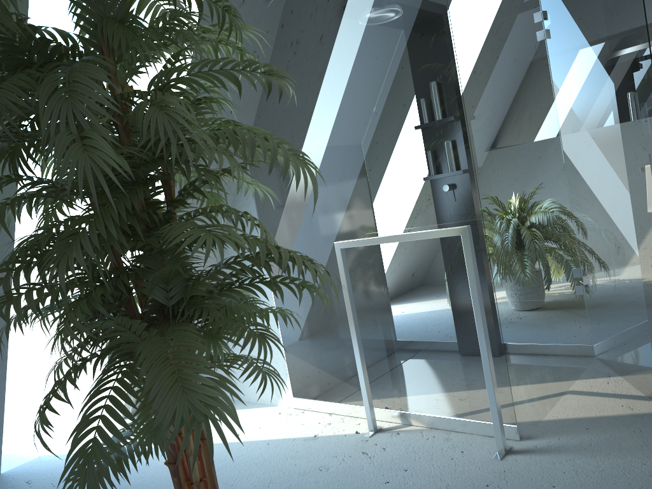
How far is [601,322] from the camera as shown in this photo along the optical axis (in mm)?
2733

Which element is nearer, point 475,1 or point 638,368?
point 638,368

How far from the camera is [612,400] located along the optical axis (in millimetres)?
2379

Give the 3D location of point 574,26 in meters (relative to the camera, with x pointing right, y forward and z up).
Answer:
(1.07, 2.43, 0.94)

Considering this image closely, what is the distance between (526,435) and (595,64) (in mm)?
1506

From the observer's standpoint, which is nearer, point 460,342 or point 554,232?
point 460,342

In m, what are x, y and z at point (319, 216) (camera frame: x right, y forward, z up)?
(-0.03, 2.64, 0.13)

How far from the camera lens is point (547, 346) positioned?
3075 millimetres

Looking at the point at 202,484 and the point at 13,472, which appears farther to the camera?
the point at 13,472

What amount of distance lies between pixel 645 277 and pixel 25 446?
3162mm

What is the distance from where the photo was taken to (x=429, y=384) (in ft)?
7.89

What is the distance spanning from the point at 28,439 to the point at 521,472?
8.68ft

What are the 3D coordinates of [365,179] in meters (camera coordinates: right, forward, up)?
(0.17, 2.43, 0.28)

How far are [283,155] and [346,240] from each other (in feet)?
3.90

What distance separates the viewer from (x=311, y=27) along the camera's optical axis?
2474mm

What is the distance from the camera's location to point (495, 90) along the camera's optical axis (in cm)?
302

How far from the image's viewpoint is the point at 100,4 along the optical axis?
1.37 m

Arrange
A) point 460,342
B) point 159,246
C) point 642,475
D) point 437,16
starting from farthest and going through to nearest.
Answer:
point 460,342, point 437,16, point 642,475, point 159,246

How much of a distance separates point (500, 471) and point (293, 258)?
47.3 inches

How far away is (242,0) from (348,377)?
1758mm

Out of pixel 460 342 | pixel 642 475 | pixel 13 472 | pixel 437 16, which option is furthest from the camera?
pixel 13 472

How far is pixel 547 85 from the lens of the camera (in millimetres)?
2844

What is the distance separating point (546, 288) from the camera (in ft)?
9.93
